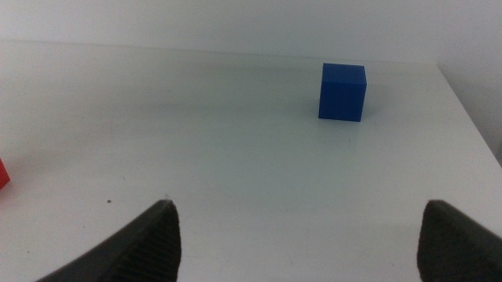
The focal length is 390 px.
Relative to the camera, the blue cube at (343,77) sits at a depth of 44.9 cm.
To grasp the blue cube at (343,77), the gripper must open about 5.0 cm.
